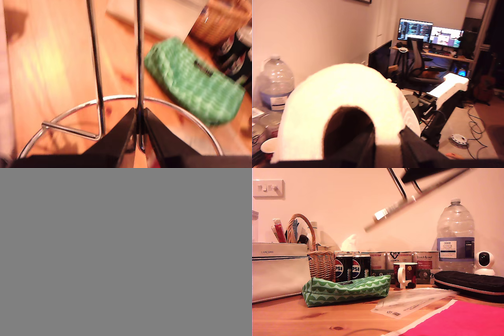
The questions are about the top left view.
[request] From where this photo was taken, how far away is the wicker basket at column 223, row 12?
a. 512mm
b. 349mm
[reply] a
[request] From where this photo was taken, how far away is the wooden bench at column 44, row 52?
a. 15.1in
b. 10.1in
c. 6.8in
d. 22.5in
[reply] a
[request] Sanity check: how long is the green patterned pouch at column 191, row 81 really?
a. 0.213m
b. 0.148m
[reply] a
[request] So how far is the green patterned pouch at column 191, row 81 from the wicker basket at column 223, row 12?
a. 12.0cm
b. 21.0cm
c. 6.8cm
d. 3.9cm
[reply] b
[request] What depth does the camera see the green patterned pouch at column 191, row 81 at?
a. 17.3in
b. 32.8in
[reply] a
